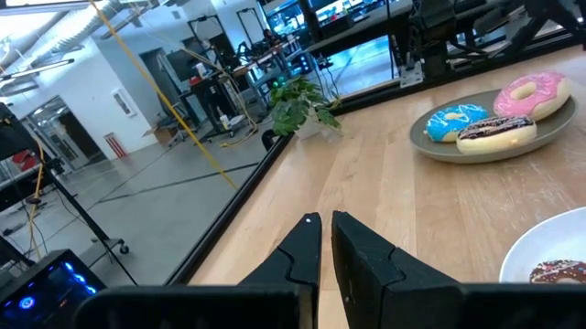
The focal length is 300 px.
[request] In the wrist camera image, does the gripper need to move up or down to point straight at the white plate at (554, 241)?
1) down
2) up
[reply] 1
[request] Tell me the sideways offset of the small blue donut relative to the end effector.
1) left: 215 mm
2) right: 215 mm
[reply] 2
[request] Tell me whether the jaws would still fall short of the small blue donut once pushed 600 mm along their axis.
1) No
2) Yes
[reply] 1
